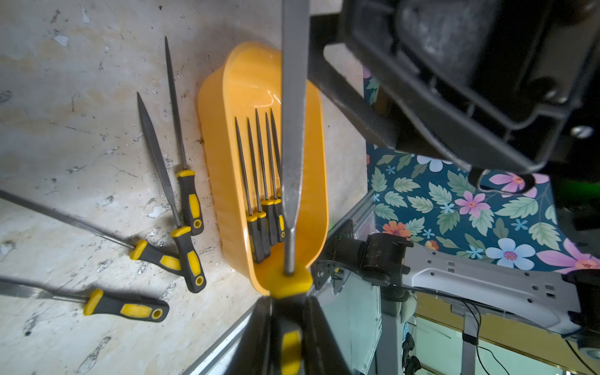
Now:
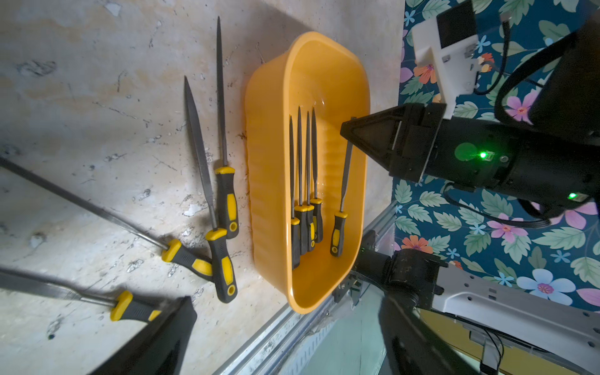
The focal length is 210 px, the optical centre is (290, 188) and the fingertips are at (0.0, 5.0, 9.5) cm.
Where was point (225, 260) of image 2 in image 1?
[191, 253]
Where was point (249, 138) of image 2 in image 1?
[206, 142]
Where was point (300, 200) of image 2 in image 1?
[266, 195]
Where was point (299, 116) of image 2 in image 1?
[257, 117]
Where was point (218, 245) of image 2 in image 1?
[183, 240]
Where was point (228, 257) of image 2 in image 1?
[194, 251]
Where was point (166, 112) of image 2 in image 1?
[122, 126]
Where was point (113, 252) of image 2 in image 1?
[81, 254]
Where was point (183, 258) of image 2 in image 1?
[150, 255]
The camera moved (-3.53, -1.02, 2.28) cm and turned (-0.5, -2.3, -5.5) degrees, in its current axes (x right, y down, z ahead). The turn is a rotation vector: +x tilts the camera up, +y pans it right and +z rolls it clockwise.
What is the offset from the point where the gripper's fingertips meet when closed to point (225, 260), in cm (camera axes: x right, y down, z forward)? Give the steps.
In image 1: (191, 253)
Lens distortion: small
Corrected for the turn = (191, 253) rotated by (0.5, 2.3, 5.5) degrees = (196, 241)
Disparity in x = 196 - 225 = -29 px
Pixels from centre = 196 - 290 = -94 px
Depth = (focal length * move right - pixels from centre * move ahead) / disparity = (210 * (-3.53) - (-94) * 2.28) / (-29) = (-741.3 - (-214.32)) / (-29) = -526.98 / (-29) = 18.2 cm
Right of the camera ≈ -5.6 cm
Down from the camera ≈ 5.8 cm
From the fingertips = (right, down, depth) - fingertips = (-5.6, 5.8, 18.2) - (0.0, 5.0, 9.5) = (-5.6, 0.8, 8.7) cm
If I closed now, would that point be between the fingertips? no
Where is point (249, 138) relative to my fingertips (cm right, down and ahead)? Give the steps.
In image 1: (206, 142)
Lens distortion: small
Corrected for the turn = (206, 142) rotated by (0.5, 2.3, 5.5) degrees = (220, 133)
Disparity in x = 220 - 249 = -29 px
Pixels from centre = 220 - 290 = -70 px
Depth = (focal length * move right - pixels from centre * move ahead) / disparity = (210 * (-3.53) - (-70) * 2.28) / (-29) = (-741.3 - (-159.6)) / (-29) = -581.7 / (-29) = 20.1 cm
Right of the camera ≈ -3.9 cm
Down from the camera ≈ -4.5 cm
From the fingertips = (right, down, depth) - fingertips = (-3.9, -4.5, 20.1) - (0.0, 5.0, 9.5) = (-3.9, -9.5, 10.6) cm
If I closed now, would that point be between the fingertips? no
